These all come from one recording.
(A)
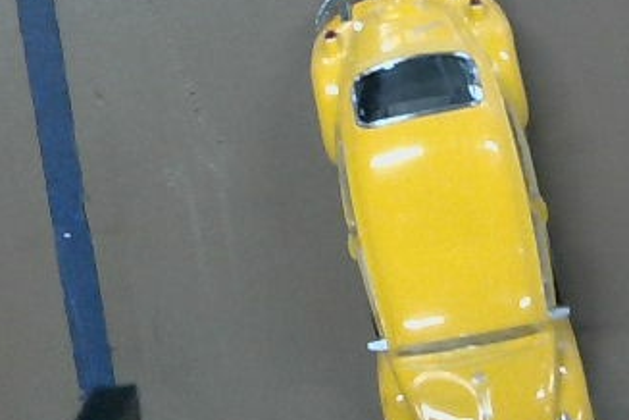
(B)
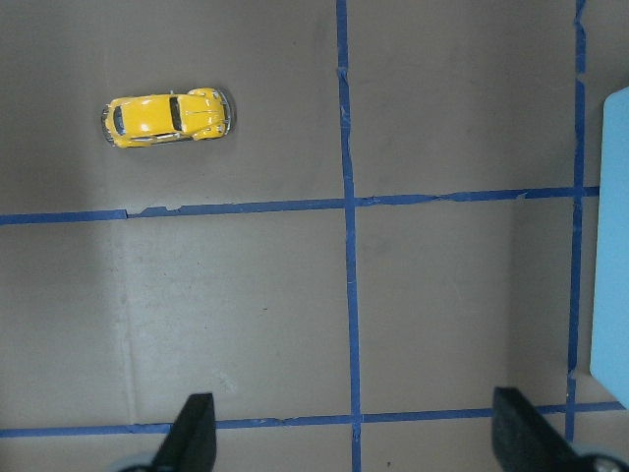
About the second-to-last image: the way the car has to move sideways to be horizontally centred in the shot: left.
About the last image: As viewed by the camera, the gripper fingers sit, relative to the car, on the right.
